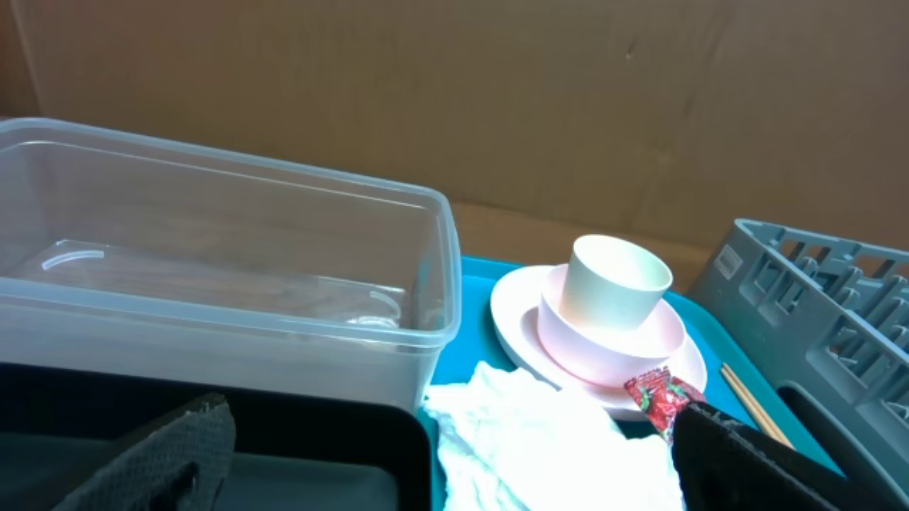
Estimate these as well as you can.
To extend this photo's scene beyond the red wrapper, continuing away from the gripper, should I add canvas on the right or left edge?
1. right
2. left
1. right
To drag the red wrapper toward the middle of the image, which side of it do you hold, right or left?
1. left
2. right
1. left
